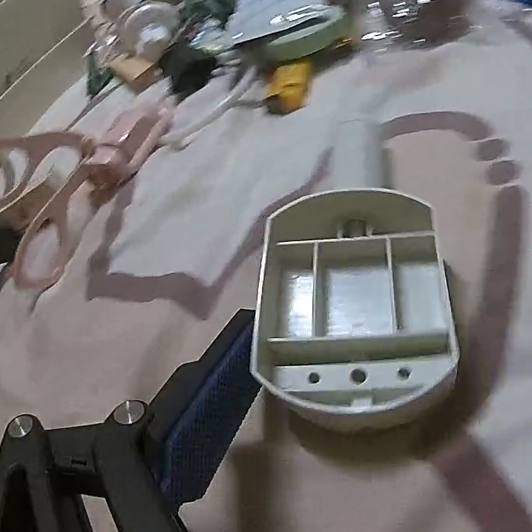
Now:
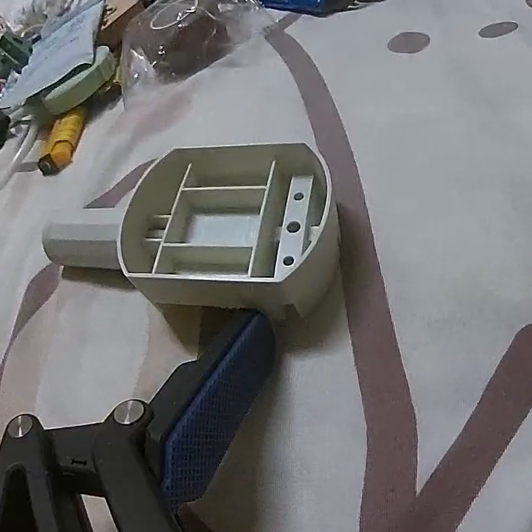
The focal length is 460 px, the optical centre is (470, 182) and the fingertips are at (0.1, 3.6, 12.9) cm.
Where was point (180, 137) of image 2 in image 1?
[444, 96]
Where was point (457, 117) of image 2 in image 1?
out of view
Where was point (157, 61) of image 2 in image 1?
[403, 27]
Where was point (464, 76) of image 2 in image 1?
out of view
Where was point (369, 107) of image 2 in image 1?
out of view
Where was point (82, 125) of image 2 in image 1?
[311, 75]
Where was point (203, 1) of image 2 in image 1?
out of view
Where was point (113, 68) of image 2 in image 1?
[347, 27]
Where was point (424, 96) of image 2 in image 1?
out of view
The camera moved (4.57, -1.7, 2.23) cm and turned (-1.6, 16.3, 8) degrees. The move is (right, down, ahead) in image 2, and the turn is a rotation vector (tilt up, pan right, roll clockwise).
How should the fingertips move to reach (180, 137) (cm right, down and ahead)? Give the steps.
Match in image 1: (444, 96)
Lens distortion: too large to triangulate
Depth by eye ≈ 15.8 cm
Right of the camera ≈ -11.7 cm
Down from the camera ≈ -1.8 cm
From the fingertips = (right, down, depth) - fingertips = (-11.7, -1.8, 15.8) - (0.1, 3.6, 12.9) = (-11.8, -5.4, 2.9) cm
Would the fingertips close on that exact spot? no
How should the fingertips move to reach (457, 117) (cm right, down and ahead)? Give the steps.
Match in image 1: out of view, so can't triangulate
Depth by eye ≈ 16.3 cm
Right of the camera = (x - centre x) × depth / focal length = (457 - 470) × 16.3 / 460 = -0.5 cm
Down from the camera = (y - centre y) × depth / focal length = (117 - 182) × 16.3 / 460 = -2.3 cm
From the fingertips = (right, down, depth) - fingertips = (-0.5, -2.3, 16.3) - (0.1, 3.6, 12.9) = (-0.6, -5.9, 3.4) cm
Would the fingertips close on that exact spot? no
